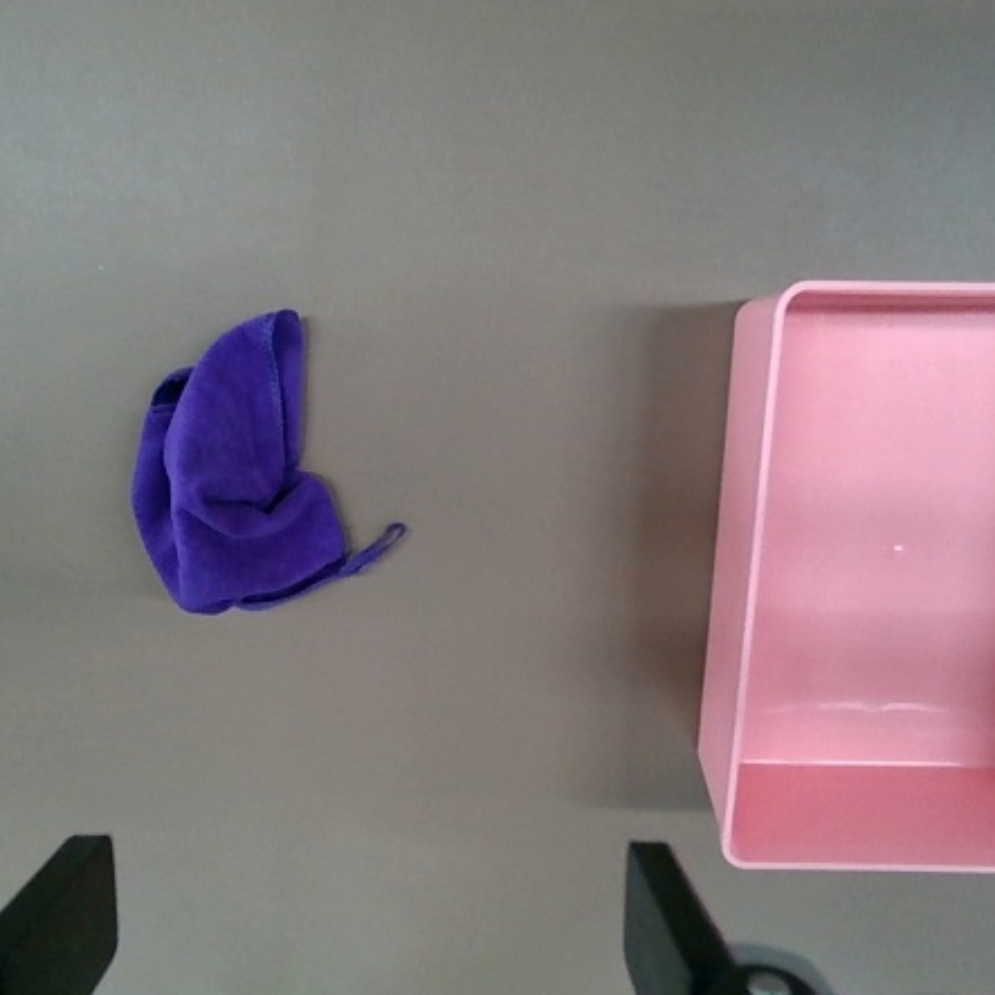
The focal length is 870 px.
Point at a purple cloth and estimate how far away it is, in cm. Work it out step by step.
Position in the image: (239, 526)
Edges: (189, 369), (302, 591)
Size in pixels = √((302 − 189)² + (591 − 369)²) = 249 px
Actual size ≈ 14.7 cm
Depth = focal length × actual size ÷ size in pixels = 870 × 14.7 ÷ 249 = 51.4 cm
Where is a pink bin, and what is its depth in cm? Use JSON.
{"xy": [928, 701], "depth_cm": 55.7}
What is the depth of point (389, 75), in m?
0.477
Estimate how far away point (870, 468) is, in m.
0.519
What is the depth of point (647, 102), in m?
0.474
